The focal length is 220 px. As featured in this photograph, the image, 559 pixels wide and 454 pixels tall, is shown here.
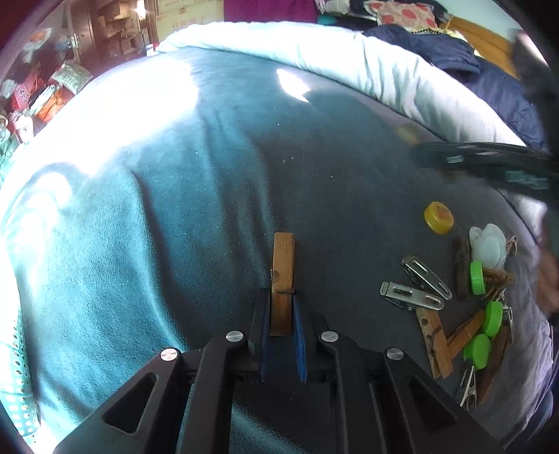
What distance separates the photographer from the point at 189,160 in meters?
0.147

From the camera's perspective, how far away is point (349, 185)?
148mm

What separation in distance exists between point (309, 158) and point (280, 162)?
2.5 cm

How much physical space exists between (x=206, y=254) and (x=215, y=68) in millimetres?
379

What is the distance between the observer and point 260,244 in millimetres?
117

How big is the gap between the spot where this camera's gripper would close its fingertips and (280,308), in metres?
0.029

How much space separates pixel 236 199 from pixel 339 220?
0.066m

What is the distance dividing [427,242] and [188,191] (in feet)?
0.564

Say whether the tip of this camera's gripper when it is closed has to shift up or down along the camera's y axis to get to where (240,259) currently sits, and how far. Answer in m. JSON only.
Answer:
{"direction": "up", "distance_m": 0.024}

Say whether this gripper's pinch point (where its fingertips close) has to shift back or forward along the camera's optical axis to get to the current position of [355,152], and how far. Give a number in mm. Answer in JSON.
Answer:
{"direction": "forward", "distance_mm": 41}

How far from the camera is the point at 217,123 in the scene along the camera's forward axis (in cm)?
17.8

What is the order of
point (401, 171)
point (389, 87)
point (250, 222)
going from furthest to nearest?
point (389, 87) > point (401, 171) > point (250, 222)

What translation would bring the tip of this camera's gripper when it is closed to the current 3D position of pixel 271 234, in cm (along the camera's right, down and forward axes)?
(-0.4, -3.7, -1.0)

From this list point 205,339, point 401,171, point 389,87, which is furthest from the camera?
point 389,87

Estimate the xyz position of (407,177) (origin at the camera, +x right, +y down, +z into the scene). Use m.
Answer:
(0.116, -0.056, 0.162)

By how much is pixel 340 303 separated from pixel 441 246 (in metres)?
0.098

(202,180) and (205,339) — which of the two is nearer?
(205,339)

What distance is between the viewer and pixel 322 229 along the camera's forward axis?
0.415 ft

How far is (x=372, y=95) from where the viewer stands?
250 mm

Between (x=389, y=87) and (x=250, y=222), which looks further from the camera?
(x=389, y=87)

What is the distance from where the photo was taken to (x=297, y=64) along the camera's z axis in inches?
12.65

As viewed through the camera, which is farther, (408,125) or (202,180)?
(408,125)

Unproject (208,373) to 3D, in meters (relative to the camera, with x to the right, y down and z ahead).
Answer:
(-0.021, 0.041, 0.053)

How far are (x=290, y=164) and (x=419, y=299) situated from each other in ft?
0.415

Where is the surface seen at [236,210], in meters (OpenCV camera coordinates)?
(-0.026, -0.017, 0.126)

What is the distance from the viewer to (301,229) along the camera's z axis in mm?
125

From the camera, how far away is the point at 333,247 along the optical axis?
12.1 cm
